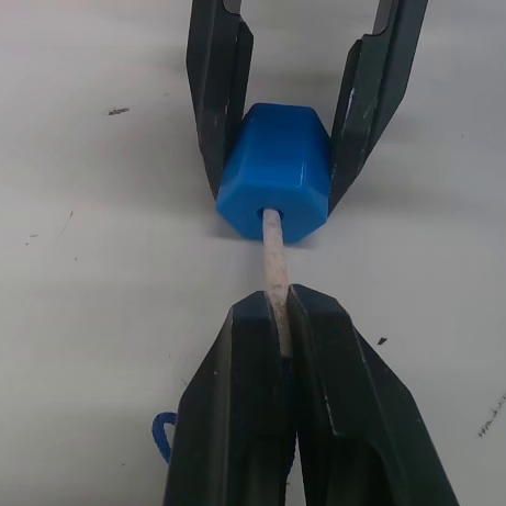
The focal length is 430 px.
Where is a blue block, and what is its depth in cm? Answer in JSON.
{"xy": [276, 170], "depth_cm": 11.2}
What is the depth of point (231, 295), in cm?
12.3
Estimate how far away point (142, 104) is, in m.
0.163
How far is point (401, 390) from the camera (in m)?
0.065
